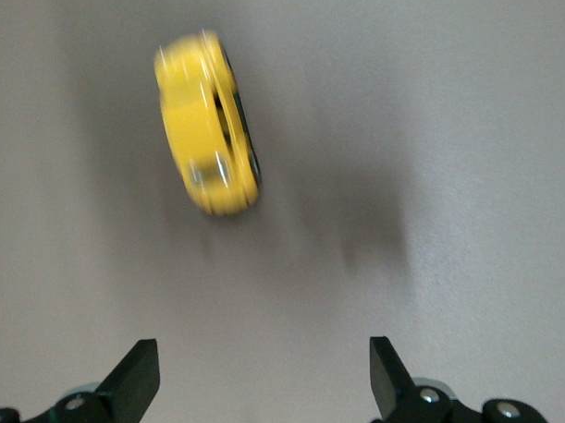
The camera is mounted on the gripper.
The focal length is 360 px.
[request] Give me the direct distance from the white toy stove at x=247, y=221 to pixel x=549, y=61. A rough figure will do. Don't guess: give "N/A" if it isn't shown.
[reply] N/A
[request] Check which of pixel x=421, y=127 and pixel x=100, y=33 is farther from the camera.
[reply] In this photo, of pixel x=421, y=127 and pixel x=100, y=33, the more distant one is pixel x=100, y=33.
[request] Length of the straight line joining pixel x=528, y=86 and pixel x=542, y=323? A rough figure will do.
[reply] The 3D distance between pixel x=528, y=86 and pixel x=542, y=323 comes to 0.14 meters.
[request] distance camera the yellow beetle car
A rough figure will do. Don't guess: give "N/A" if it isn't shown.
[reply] The distance between the camera and the yellow beetle car comes out to 0.19 meters.
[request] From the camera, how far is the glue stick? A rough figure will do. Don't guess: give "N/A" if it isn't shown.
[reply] N/A
